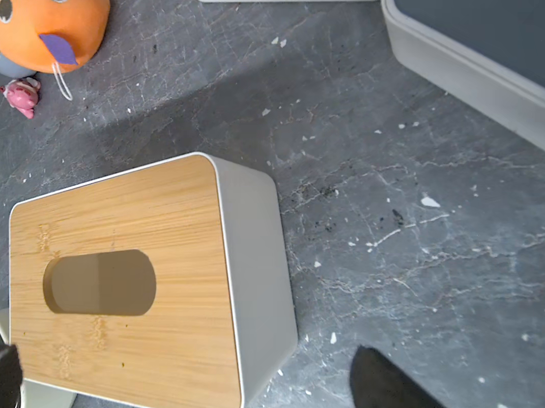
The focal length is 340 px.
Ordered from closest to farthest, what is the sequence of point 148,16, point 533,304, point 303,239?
point 533,304, point 303,239, point 148,16

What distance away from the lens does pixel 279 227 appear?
256 millimetres

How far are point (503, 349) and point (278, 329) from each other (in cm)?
11.6

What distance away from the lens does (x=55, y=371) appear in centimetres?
22.3

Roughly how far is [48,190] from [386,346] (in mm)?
381

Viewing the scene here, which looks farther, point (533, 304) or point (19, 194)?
point (19, 194)

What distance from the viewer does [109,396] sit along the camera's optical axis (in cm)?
20.4

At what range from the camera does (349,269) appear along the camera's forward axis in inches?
9.93

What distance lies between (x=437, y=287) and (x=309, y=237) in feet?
0.253

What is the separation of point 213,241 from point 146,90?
211mm

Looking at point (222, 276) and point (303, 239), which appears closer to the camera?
point (222, 276)

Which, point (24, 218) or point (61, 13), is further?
point (61, 13)

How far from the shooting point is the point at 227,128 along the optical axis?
286 millimetres

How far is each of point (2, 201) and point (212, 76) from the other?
0.367 meters

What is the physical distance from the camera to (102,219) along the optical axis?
210 mm

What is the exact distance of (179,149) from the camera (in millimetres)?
304

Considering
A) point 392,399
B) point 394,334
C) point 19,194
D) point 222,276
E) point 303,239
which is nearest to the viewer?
point 392,399

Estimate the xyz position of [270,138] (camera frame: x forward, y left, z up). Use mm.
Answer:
(273, 4, 48)

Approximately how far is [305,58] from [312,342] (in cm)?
19.2

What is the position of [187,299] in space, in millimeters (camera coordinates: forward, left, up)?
(185, 48, -48)

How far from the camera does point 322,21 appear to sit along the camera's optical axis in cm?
26.0

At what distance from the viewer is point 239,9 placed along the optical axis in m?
0.284

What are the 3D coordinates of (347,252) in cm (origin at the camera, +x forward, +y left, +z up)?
(25.3, -4.6, -2.9)
